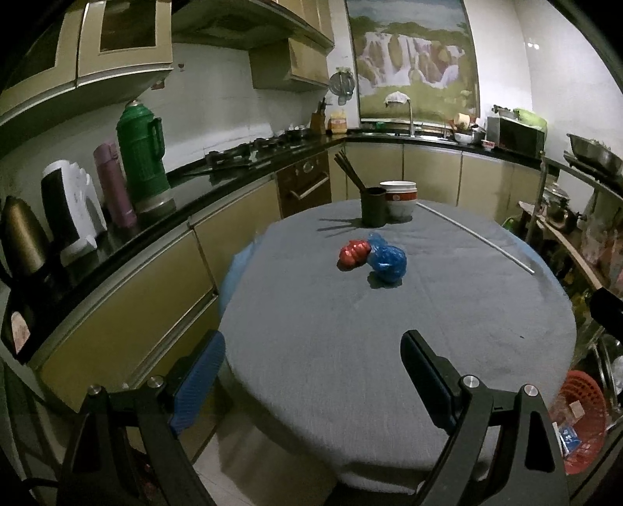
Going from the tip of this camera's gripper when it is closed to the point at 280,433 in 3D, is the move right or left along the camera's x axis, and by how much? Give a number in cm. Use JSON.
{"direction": "left", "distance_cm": 4.0}

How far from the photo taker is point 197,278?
0.595 metres

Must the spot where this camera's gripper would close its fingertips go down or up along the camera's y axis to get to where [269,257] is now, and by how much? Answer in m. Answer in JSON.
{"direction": "up", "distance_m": 0.057}

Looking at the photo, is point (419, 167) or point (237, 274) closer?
point (237, 274)

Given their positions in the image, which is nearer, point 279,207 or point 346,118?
point 279,207

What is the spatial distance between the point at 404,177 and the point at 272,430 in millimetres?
1653

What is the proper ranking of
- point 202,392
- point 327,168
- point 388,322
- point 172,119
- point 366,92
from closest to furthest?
point 202,392, point 388,322, point 172,119, point 327,168, point 366,92

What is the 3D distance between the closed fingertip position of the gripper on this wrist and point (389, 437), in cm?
21.5

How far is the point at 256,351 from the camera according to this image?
1.157 ft

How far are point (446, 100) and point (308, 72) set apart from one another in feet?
3.876

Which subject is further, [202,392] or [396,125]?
[396,125]

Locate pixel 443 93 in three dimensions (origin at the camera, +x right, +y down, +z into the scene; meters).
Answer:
(1.136, -1.484, 1.401)

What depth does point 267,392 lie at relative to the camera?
29.3cm

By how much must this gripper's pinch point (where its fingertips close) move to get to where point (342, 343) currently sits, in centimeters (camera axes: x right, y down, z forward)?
(4.9, 8.2, 22.2)

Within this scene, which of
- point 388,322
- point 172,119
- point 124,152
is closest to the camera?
point 388,322

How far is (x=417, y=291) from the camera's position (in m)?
0.425

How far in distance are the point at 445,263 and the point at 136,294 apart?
697 millimetres

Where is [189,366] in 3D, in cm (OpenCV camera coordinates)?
(-4.8, 4.0, 8.0)

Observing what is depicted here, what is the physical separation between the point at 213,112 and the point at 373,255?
49.71 inches

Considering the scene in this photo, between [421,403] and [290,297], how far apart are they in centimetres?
29.5

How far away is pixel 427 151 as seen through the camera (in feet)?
4.376

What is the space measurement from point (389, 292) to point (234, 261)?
14.54 inches

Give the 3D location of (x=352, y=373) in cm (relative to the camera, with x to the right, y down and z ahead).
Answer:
(5.8, 14.8, 30.7)

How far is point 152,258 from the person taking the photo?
453 mm

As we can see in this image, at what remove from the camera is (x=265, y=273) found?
20.52 inches

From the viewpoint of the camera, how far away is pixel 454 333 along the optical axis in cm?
33.0

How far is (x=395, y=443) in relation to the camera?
0.700 ft
